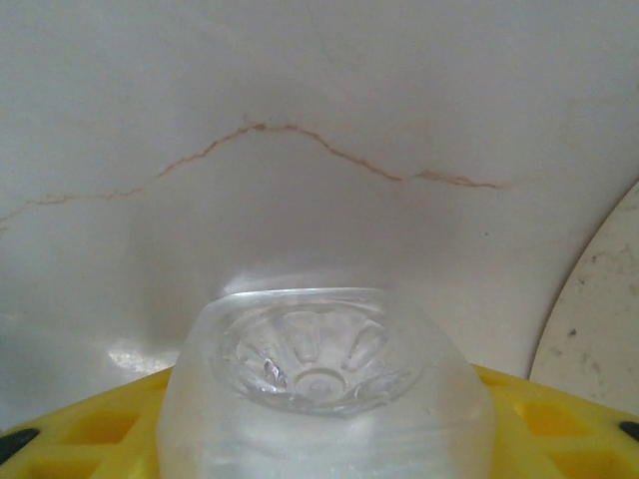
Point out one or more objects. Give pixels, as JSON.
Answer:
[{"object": "clear bottle", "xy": [323, 383]}]

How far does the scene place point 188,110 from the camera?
88mm

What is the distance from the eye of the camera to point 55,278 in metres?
0.09

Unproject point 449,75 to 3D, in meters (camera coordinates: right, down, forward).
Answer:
(0.032, -0.041, 0.097)

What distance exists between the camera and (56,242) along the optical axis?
9.1 centimetres

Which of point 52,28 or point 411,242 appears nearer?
point 52,28

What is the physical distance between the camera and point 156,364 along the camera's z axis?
0.10 meters

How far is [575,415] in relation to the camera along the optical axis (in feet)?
0.21

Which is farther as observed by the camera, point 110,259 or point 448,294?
point 448,294

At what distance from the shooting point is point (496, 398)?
0.07m

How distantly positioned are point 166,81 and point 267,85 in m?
0.02

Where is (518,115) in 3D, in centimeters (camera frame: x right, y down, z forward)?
(5.3, -3.3, 10.3)

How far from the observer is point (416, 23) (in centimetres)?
9.2

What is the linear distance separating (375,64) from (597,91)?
63 mm

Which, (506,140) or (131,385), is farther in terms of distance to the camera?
(506,140)

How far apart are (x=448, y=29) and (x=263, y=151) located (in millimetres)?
53

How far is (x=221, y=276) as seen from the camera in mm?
101

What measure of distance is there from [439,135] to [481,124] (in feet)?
0.04
